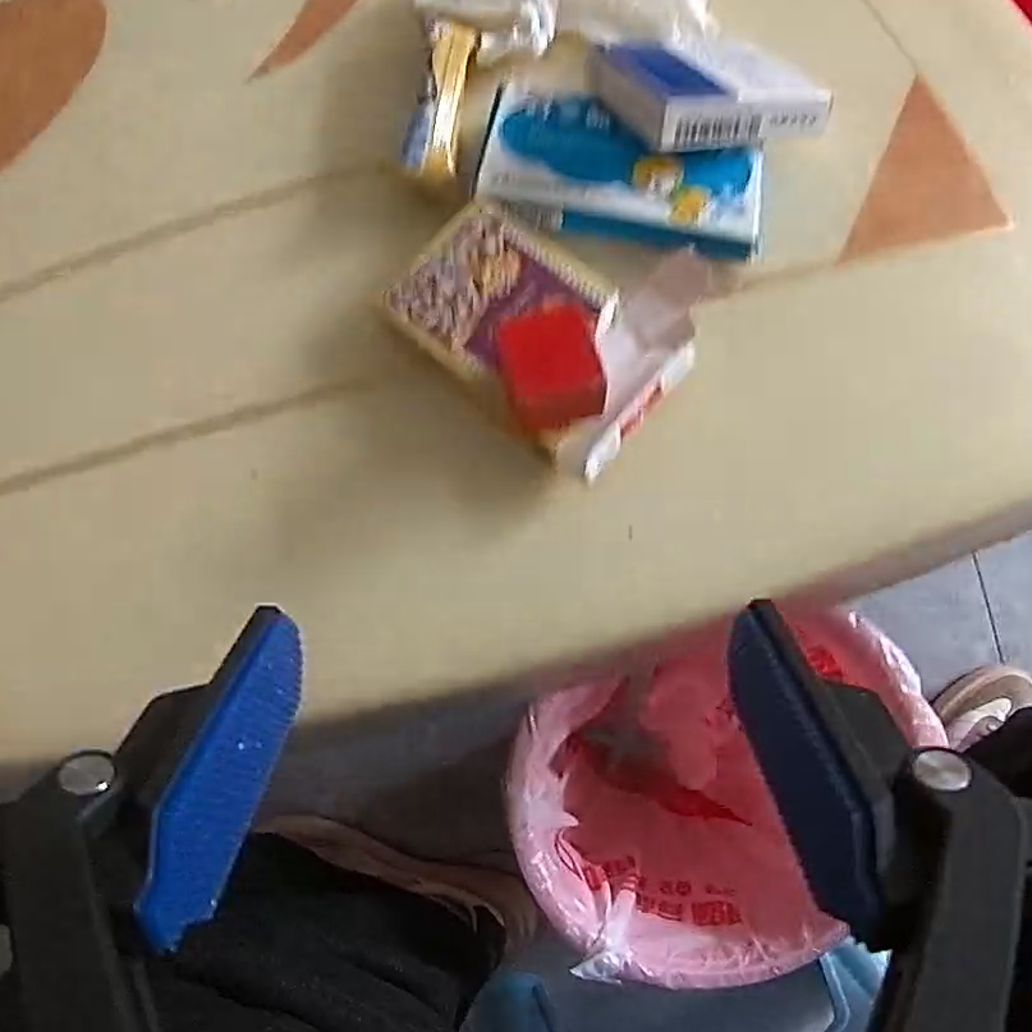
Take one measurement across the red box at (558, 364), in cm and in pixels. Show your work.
Actual size ≈ 3.1 cm
Endpoints: (502, 389), (597, 347)
Size in the image = √((597 − 502)² + (389 − 347)²) = 104 px
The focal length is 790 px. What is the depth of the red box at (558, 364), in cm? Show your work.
Distance = focal length × actual size / size in the image = 790 × 3.1 / 104 = 23.5 cm
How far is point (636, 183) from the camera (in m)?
0.290
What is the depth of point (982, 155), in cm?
31.9
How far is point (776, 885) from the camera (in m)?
0.461
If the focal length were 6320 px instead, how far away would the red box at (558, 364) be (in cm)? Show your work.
Distance = focal length × actual size / size in the image = 6320 × 3.1 / 104 = 188.4 cm
